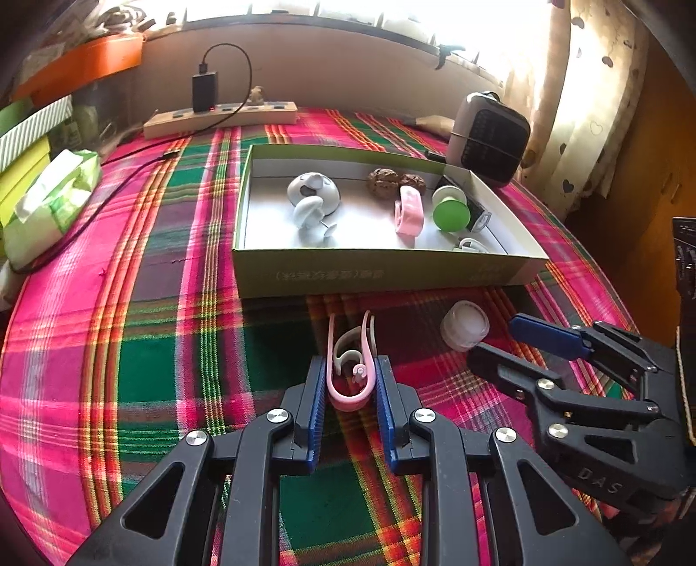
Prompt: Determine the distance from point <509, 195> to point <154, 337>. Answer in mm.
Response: 479

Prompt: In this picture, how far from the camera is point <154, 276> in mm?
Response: 139

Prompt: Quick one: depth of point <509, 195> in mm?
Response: 359

